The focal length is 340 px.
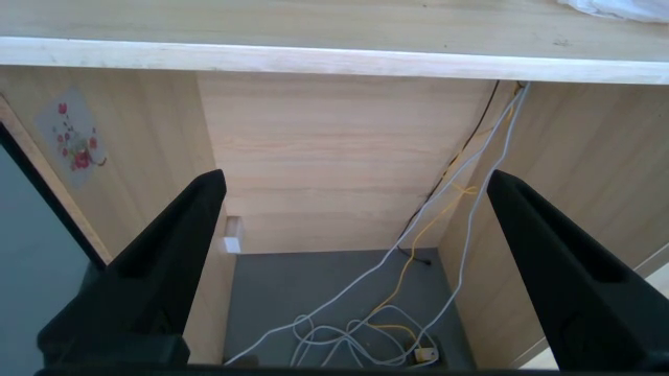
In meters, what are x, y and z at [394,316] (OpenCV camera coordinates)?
(0.178, 0.346, 1.018)

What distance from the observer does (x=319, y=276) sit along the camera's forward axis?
1.077 m

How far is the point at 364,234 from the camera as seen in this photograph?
1.089 m

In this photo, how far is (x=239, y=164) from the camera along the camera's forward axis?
81.4cm

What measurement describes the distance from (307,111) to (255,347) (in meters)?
0.645

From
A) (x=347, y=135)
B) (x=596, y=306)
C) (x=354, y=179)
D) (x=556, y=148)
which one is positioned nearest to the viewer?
(x=596, y=306)

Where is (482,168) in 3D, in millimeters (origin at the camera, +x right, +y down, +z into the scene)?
(384, -79, 892)

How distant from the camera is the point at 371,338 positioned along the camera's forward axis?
3.210 feet

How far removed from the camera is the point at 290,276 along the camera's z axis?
1.069 meters

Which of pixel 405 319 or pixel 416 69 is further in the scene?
pixel 405 319

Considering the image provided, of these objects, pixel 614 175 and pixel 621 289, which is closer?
pixel 621 289

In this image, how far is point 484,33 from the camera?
25.6 centimetres

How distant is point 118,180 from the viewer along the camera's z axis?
0.436 m

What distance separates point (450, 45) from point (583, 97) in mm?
508

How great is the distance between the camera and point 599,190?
58.3 centimetres

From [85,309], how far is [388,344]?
3.278 ft

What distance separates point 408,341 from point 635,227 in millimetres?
631
